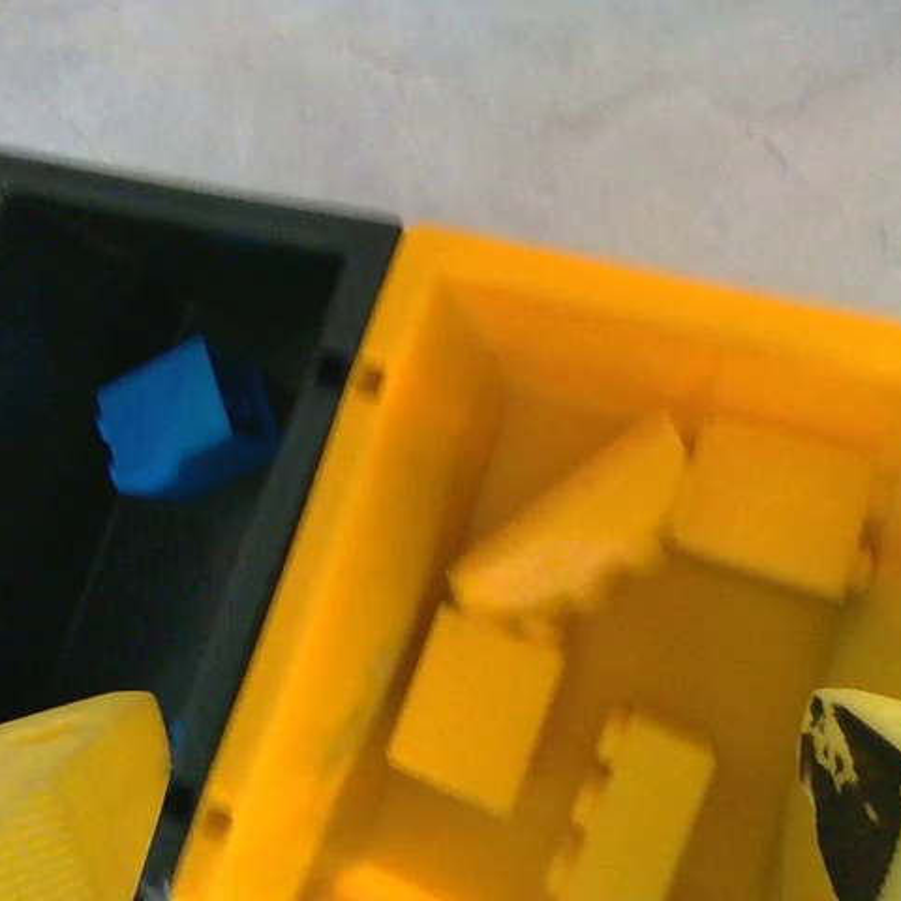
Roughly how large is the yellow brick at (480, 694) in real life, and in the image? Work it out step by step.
Actual size ≈ 3.8 cm
Edges: (445, 788), (504, 632)
Size in pixels = √((504 - 445)² + (788 - 632)²) = 167 px
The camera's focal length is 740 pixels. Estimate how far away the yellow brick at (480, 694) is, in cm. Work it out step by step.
Depth = focal length × actual size / size in pixels = 740 × 3.8 / 167 = 16.8 cm
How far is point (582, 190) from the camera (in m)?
0.229
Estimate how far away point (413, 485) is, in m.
0.166
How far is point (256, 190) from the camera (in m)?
0.262
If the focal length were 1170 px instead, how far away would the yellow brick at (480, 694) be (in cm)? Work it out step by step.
Depth = focal length × actual size / size in pixels = 1170 × 3.8 / 167 = 26.6 cm
